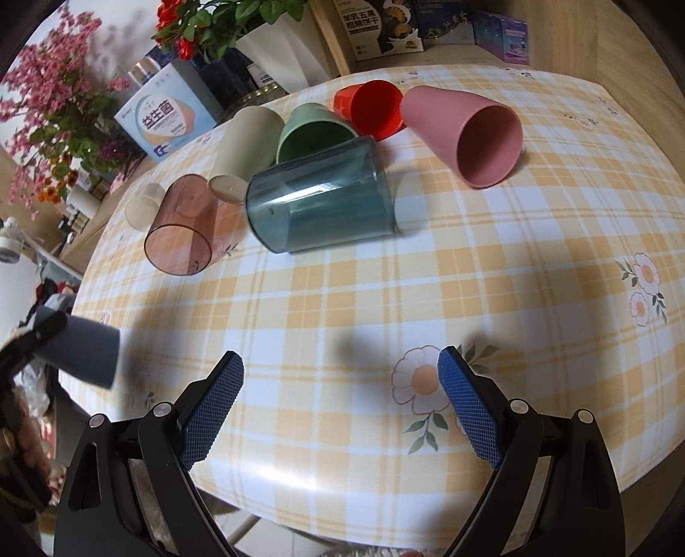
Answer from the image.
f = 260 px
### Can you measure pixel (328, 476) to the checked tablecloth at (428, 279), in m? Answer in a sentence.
That's roughly 0.138m.

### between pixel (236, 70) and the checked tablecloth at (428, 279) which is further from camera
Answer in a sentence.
The more distant is pixel (236, 70).

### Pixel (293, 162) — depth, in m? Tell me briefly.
Roughly 0.166m from the viewpoint.

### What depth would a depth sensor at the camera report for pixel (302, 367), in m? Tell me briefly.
Roughly 0.164m from the viewpoint.

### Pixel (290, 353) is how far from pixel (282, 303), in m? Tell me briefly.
roughly 0.038m

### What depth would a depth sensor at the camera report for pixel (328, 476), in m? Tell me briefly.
About 0.127m.

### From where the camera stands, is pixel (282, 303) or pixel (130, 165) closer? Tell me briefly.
Should be pixel (282, 303).

